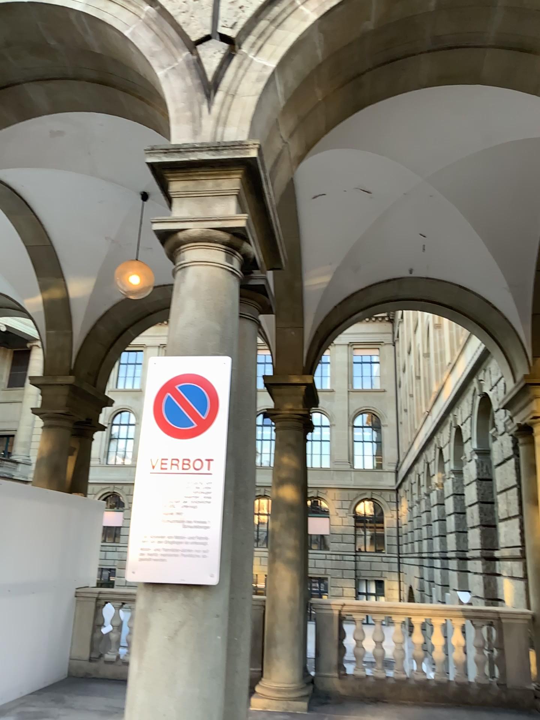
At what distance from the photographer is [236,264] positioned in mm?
3150

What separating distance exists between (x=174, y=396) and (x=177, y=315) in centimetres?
45

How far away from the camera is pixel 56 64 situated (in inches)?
170

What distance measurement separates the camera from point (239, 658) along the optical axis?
3.23m

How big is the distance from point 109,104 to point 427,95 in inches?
95.7

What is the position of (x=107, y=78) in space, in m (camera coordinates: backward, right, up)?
(-4.32, -1.17, 1.97)

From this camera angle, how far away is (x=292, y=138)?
4.13m

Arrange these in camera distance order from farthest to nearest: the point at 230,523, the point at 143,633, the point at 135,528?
the point at 230,523, the point at 135,528, the point at 143,633

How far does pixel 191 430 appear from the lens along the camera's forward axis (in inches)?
107

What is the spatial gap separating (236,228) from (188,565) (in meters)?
1.65

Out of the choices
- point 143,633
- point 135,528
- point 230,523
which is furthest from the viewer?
point 230,523

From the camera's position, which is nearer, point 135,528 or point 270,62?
point 135,528

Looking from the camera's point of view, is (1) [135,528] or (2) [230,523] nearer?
(1) [135,528]

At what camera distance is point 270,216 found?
3904 mm

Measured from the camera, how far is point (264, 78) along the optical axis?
3457 millimetres

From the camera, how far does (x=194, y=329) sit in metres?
2.96

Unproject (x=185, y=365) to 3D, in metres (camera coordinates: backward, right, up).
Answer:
(-2.83, -0.39, -0.06)

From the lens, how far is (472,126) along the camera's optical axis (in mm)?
4715

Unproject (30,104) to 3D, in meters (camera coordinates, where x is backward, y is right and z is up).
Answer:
(-4.70, -1.87, 1.95)

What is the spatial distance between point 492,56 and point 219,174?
229cm

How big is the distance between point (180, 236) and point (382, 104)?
7.74 feet

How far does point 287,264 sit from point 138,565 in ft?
7.38
